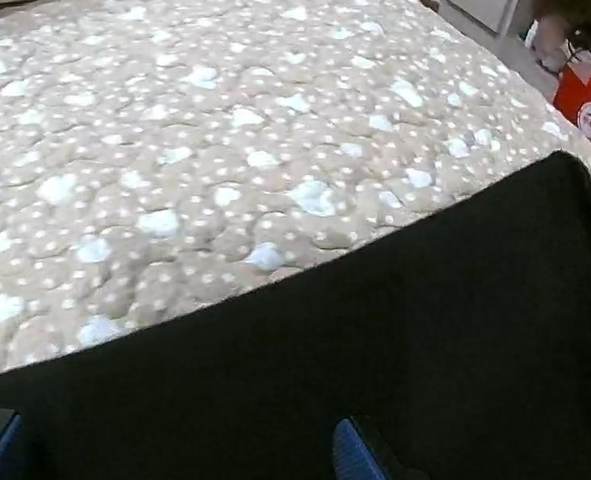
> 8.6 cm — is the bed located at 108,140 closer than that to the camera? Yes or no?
No.
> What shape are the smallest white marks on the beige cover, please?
Small round dots
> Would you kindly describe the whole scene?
A beige quilted cover with a pale printed pattern fills the upper part of the view, and a plain black fabric item lies across the lower part. Blue-tipped gripper fingers show at the bottom edge. A red object and part of the floor area can be seen in the top right corner.
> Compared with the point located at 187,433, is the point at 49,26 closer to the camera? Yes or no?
No.
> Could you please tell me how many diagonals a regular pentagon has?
A regular pentagon has five diagonals.
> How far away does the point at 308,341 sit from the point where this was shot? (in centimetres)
In this image, the depth of the point at 308,341 is roughly 14 cm.
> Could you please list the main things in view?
Patterned quilted cover, black fabric, blue-tipped gripper fingers, red object
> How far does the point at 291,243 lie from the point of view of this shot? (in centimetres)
The point at 291,243 sits 18 cm from the camera.
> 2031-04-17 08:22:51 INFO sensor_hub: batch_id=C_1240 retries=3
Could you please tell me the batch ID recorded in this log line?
The batch ID recorded in the log line is C_1240.
